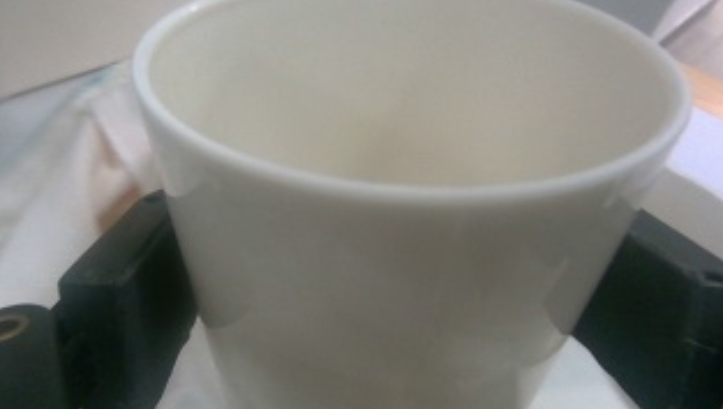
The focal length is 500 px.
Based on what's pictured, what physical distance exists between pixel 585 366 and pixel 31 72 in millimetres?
297

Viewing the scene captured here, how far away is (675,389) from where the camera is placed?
0.07 m

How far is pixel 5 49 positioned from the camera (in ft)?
0.81

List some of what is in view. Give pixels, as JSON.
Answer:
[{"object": "cup", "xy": [398, 257]}]

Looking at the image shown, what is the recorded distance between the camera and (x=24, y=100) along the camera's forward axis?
26.6 centimetres

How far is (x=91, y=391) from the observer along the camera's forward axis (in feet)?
0.21

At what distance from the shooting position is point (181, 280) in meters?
0.08

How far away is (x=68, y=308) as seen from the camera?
0.202 feet

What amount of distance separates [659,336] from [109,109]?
159 millimetres

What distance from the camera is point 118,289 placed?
2.41 inches

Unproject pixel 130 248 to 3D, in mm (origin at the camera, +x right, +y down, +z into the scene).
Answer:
(-32, 6, 68)

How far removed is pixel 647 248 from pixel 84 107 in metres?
0.16

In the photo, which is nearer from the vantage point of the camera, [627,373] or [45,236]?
[627,373]

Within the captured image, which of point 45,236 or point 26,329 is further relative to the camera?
point 45,236

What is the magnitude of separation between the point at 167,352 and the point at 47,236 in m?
0.09

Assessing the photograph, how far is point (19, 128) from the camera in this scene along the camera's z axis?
0.830ft

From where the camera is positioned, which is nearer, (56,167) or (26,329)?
(26,329)

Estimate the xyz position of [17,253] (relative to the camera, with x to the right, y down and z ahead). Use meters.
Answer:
(-0.100, 0.014, 0.140)
